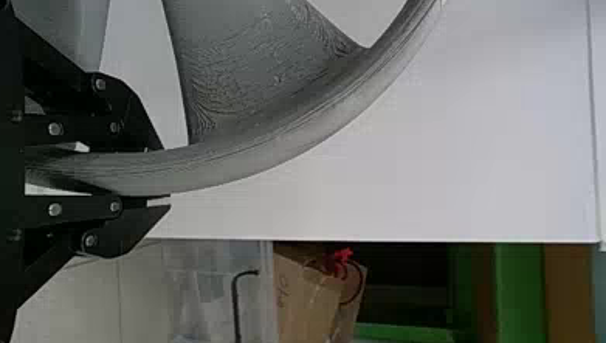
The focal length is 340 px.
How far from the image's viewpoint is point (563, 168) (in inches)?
13.56

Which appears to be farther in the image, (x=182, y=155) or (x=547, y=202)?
(x=547, y=202)

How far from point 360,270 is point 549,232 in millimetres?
585

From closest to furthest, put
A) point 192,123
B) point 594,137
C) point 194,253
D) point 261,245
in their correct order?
point 192,123, point 594,137, point 261,245, point 194,253

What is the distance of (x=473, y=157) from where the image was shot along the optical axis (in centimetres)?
37.1

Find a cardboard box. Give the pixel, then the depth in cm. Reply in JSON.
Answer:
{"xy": [309, 295], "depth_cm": 75.9}

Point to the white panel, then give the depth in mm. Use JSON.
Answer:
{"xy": [440, 173], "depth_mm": 381}

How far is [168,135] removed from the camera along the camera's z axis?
0.497 meters

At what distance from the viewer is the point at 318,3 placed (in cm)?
43.2

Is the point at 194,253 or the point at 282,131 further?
the point at 194,253

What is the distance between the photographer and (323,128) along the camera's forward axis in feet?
0.373

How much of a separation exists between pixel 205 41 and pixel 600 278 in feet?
1.438

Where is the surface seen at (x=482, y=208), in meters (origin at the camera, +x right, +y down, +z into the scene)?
(0.199, 0.041, 0.367)

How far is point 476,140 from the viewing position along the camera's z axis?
0.370 meters

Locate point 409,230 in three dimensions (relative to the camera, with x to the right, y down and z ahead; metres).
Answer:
(0.125, 0.069, 0.391)

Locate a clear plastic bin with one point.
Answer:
[214,304]

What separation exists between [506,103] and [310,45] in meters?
0.315

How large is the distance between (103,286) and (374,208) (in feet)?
2.033

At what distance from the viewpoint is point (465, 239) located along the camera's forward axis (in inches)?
14.64

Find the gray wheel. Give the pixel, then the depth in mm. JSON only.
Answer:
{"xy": [285, 145], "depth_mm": 113}

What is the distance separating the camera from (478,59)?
371 mm
